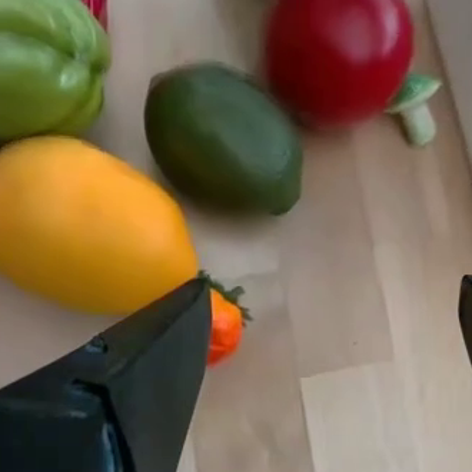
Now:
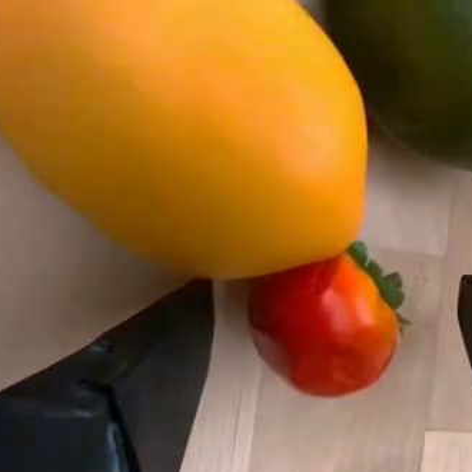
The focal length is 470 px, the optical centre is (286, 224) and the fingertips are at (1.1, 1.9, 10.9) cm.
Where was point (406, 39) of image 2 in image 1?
[190, 164]
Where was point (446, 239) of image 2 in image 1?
[278, 259]
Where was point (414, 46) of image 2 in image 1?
[194, 166]
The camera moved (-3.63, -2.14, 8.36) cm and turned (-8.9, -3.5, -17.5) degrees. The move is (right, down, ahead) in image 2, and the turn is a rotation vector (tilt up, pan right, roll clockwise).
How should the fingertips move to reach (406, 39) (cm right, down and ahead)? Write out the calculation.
Match in image 1: (190, 164)
Lens distortion: small
Without the rotation = (190, 164) rotated by (8.9, 3.5, 17.5) degrees = (251, 67)
Disparity in x = 251 - 406 = -155 px
Pixels from centre = 251 - 286 = -35 px
Depth = (focal length * move right - pixels from centre * move ahead) / disparity = (470 * (-3.63) - (-35) * 8.36) / (-155) = (-1706.1 - (-292.6)) / (-155) = -1413.5 / (-155) = 9.1 cm
Right of the camera = (x - centre x) * depth / focal length = (406 - 286) * 9.1 / 470 = 2.3 cm
Down from the camera = (y - centre y) * depth / focal length = (39 - 224) * 9.1 / 470 = -3.6 cm
Offset = (right, down, depth) - fingertips = (2.3, -3.6, 9.1) - (1.1, 1.9, 10.9) = (1.2, -5.5, -1.8) cm
If I closed now, would that point be between the fingertips? no
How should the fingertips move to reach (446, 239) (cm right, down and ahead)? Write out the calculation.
Match in image 1: (278, 259)
Lens distortion: small
Without the rotation = (278, 259) rotated by (8.9, 3.5, 17.5) degrees = (307, 187)
Disparity in x = 307 - 446 = -139 px
Pixels from centre = 307 - 286 = 21 px
Depth = (focal length * move right - pixels from centre * move ahead) / disparity = (470 * (-3.63) - 21 * 8.36) / (-139) = (-1706.1 - 175.56) / (-139) = -1881.66 / (-139) = 13.5 cm
Right of the camera = (x - centre x) * depth / focal length = (446 - 286) * 13.5 / 470 = 4.6 cm
Down from the camera = (y - centre y) * depth / focal length = (239 - 224) * 13.5 / 470 = 0.4 cm
Offset = (right, down, depth) - fingertips = (4.6, 0.4, 13.5) - (1.1, 1.9, 10.9) = (3.5, -1.5, 2.6) cm
If I closed now, would that point be between the fingertips? no
